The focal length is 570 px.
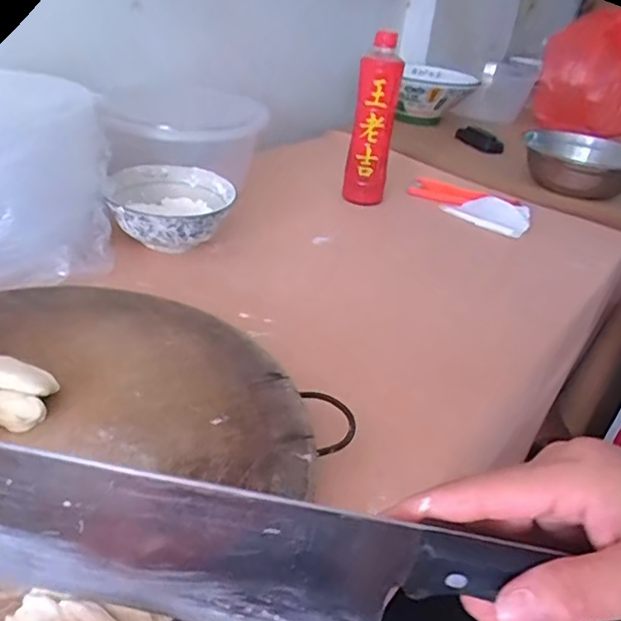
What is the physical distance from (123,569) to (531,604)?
15.5 cm

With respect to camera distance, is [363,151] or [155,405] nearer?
[155,405]

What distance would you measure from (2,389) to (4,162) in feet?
0.810

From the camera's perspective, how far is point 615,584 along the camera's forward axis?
0.182 meters

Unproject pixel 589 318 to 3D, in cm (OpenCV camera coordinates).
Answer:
(36.9, 1.0, 75.7)

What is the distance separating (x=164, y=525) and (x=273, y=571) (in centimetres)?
4.6

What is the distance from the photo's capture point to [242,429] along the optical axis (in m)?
0.374

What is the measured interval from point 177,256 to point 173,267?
0.088 feet

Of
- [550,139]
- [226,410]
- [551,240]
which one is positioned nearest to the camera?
[226,410]

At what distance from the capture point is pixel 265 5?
100.4 cm

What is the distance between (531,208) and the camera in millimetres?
866

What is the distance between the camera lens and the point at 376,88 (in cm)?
76.4

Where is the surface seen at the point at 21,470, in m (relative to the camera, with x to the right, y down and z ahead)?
(-0.108, 0.060, 0.213)

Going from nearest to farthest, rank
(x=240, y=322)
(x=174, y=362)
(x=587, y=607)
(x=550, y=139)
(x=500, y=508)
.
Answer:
(x=587, y=607) < (x=500, y=508) < (x=174, y=362) < (x=240, y=322) < (x=550, y=139)

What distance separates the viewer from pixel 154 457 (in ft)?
1.142

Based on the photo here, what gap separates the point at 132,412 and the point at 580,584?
28.2 centimetres

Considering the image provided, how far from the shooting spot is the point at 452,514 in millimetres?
210

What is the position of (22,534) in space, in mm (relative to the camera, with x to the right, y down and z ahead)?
(-116, 90, 230)

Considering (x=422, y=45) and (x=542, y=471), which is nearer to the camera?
(x=542, y=471)

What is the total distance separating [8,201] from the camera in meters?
0.512

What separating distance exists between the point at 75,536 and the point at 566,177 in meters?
0.889

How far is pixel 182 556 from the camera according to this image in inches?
8.89
